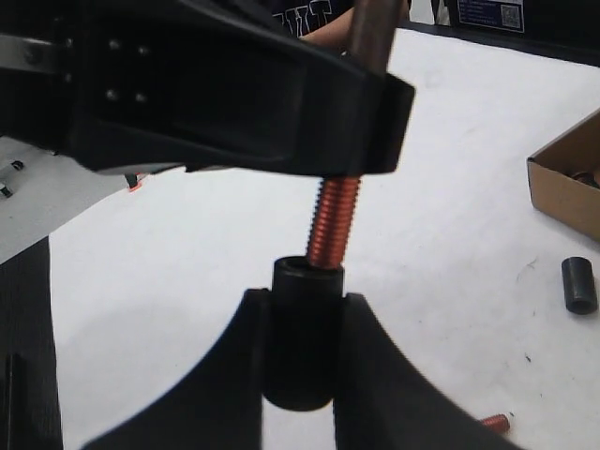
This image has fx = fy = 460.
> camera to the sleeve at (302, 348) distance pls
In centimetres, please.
Around 10.6 cm
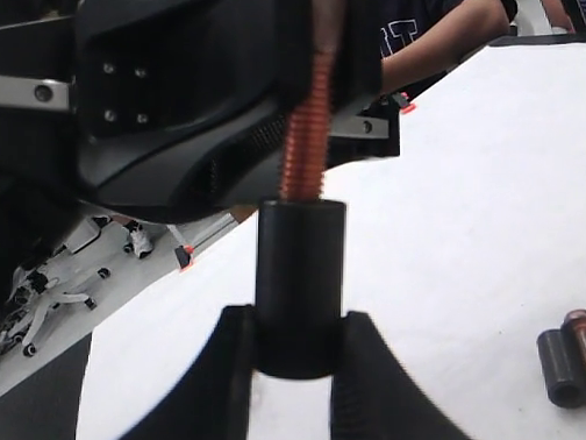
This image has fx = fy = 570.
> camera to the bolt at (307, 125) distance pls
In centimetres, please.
Around 11.3 cm
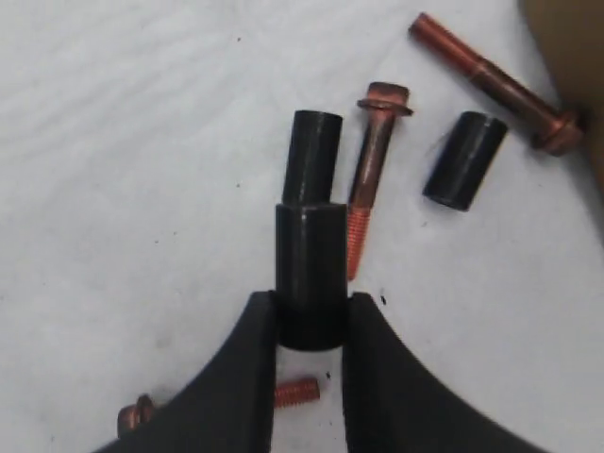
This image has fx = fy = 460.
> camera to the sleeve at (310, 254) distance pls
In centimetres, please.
Around 11.4 cm
